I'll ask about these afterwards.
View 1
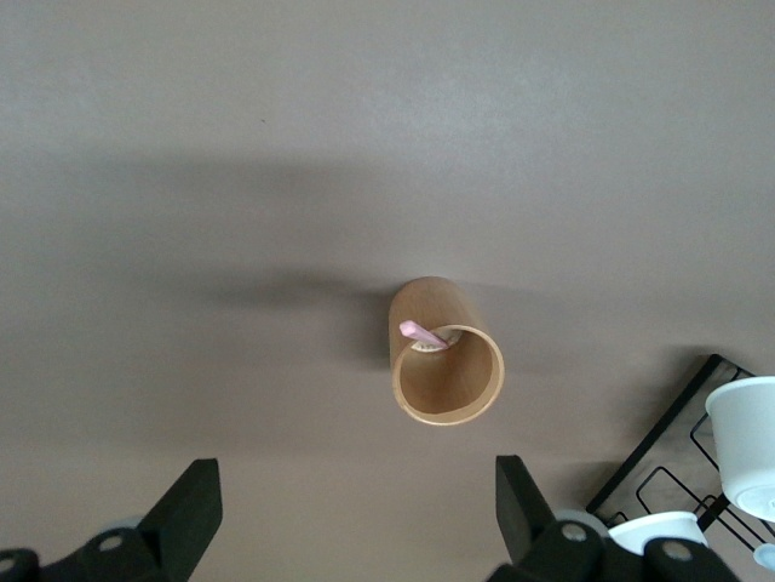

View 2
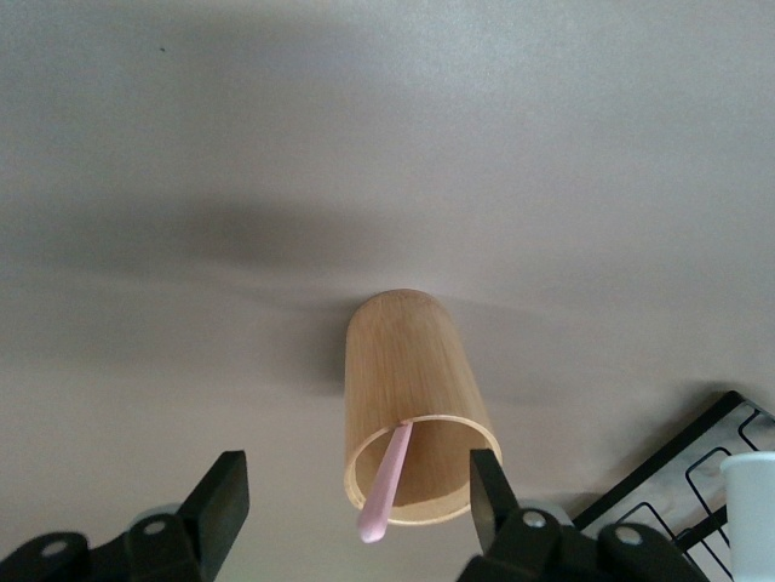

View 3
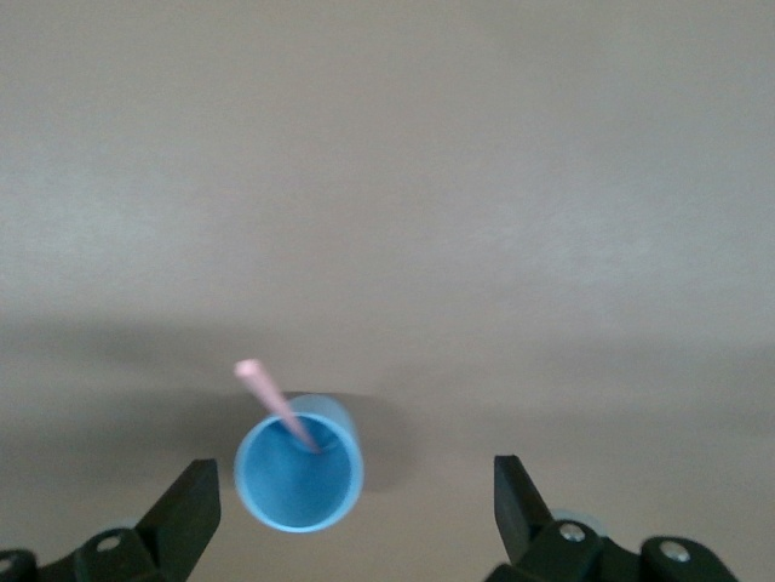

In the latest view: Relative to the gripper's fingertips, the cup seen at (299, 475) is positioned 0.059 m left, 0.109 m down and 0.197 m forward.
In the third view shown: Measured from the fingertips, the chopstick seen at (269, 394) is 0.126 m away.
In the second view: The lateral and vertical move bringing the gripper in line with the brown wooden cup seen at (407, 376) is 0.021 m right and 0.007 m up.
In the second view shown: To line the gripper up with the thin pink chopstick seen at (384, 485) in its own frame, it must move 0.003 m down.
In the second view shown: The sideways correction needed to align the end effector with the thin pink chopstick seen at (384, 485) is 0.009 m right.
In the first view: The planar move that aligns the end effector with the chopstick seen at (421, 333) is 0.034 m right and 0.013 m up.
